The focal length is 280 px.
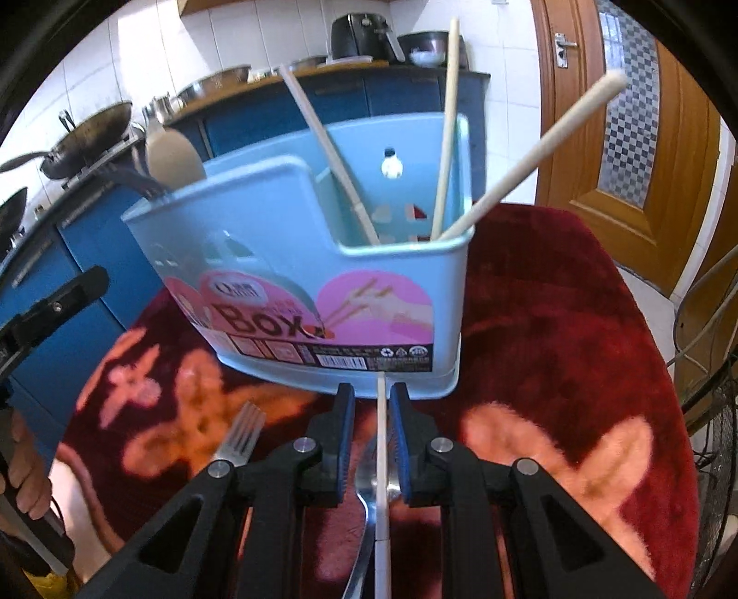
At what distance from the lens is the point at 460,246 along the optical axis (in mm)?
92

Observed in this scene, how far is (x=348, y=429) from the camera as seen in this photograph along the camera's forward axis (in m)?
0.090

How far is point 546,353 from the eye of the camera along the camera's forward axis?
0.170 metres

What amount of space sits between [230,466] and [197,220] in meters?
0.094

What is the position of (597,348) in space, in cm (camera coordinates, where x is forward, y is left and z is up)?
(16.2, -17.0, -2.1)

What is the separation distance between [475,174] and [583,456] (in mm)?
1438

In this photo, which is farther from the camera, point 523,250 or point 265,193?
point 523,250

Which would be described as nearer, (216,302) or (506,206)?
(216,302)

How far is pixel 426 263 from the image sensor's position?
97 mm

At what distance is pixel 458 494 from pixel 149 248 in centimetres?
18.6

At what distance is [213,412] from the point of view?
0.173m

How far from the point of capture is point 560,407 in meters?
0.142

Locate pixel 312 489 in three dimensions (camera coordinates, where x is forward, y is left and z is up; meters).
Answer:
(0.067, 0.016, -0.046)

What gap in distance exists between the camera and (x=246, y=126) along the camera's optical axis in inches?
19.01

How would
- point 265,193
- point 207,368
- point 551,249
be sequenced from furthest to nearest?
point 551,249, point 207,368, point 265,193

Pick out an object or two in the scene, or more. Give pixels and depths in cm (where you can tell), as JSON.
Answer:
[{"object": "white chopstick", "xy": [382, 460]}, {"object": "red floral cloth", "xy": [553, 368], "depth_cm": 16.1}, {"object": "spoon", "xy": [370, 514]}, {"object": "fork", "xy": [242, 433], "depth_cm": 15.8}, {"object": "light blue utensil box", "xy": [322, 276], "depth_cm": 10.7}]

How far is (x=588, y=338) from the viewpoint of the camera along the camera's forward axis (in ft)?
0.554

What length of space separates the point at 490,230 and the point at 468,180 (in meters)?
0.211
